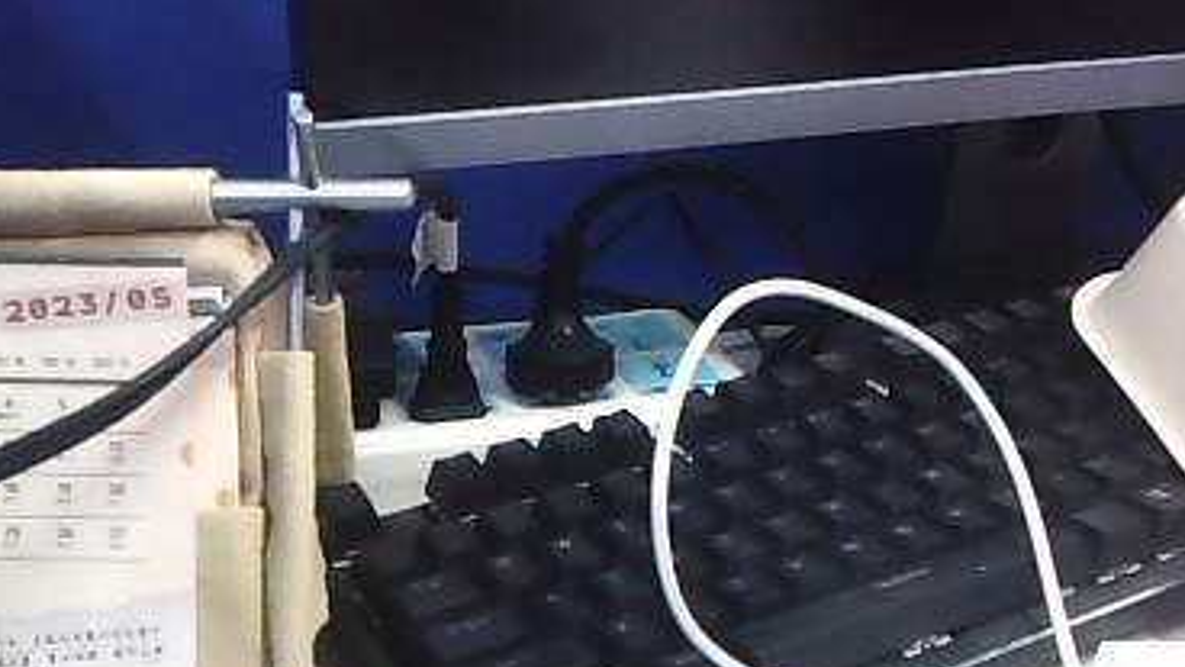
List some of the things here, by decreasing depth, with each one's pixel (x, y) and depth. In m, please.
black cable: [664, 178], 0.570 m
white power strip: [648, 343], 0.551 m

